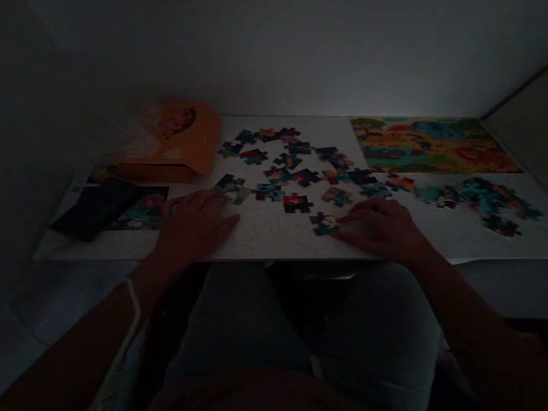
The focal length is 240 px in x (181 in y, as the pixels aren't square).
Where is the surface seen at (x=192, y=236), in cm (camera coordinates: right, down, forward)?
(-11.9, 5.9, 34.4)

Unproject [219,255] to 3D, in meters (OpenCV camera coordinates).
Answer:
(-0.083, 0.100, 0.357)

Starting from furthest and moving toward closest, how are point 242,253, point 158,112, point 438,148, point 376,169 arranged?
point 438,148
point 376,169
point 158,112
point 242,253

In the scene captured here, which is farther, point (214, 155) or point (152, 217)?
point (214, 155)

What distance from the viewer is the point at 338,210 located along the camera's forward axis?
44.2cm

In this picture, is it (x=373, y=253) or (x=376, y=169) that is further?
(x=376, y=169)

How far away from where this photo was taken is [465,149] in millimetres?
572

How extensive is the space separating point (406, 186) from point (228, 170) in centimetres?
34.1

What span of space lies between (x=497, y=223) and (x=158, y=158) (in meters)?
0.597

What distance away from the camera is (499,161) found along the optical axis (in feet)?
1.830

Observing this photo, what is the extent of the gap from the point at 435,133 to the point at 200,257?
613mm

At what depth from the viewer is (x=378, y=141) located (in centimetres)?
56.3

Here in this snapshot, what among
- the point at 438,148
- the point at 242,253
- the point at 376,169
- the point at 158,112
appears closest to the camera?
the point at 242,253

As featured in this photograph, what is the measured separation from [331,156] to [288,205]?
7.07 inches

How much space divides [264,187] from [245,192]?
0.122ft

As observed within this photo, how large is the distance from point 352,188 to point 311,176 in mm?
80

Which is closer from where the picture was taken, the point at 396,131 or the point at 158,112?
the point at 158,112

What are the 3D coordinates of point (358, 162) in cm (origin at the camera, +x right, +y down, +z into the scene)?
(16.7, -11.4, 51.9)

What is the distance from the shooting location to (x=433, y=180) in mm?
507

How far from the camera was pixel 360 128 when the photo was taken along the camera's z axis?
1.926 ft

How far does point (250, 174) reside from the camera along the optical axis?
0.469 meters

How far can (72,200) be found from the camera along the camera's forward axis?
390 mm

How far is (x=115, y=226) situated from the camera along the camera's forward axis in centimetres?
37.4
